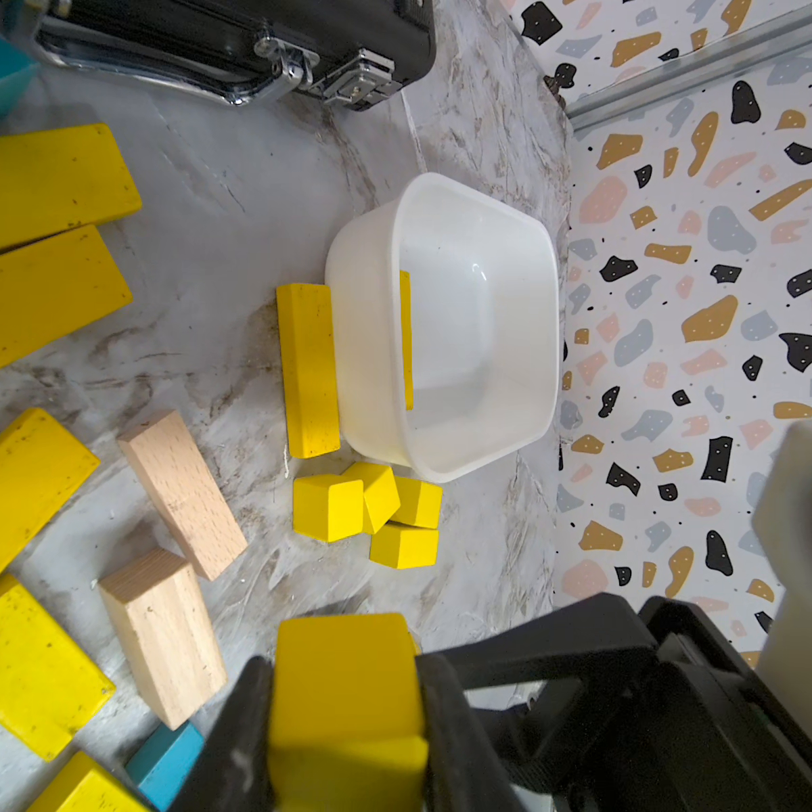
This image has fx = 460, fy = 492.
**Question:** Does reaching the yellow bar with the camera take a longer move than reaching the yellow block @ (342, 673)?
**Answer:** yes

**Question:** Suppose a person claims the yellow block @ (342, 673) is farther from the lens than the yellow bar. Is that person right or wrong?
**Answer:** wrong

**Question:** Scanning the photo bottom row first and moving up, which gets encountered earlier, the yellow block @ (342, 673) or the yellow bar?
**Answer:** the yellow block

